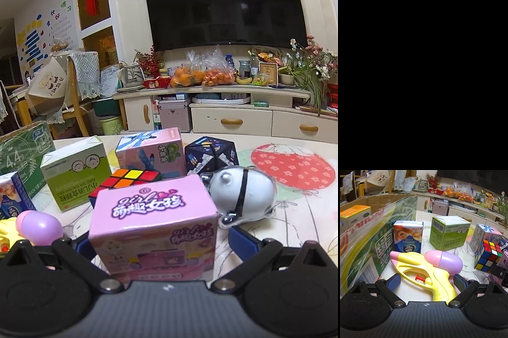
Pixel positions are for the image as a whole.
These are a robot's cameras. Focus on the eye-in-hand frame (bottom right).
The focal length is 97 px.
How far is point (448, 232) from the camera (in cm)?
20.2
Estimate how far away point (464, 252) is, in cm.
23.7
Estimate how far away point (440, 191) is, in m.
1.090
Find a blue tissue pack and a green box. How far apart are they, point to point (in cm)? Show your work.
Blue tissue pack: at (408, 237), depth ≈ 17.2 cm
Green box: at (448, 234), depth ≈ 20.7 cm
Difference in the image plane ≈ 8.2 cm
Depth difference = 20.7 - 17.2 = 3.5 cm
Total distance = √(difference in the image plane² + depth difference²) = √(8.2² + 3.5²) = 8.9 cm
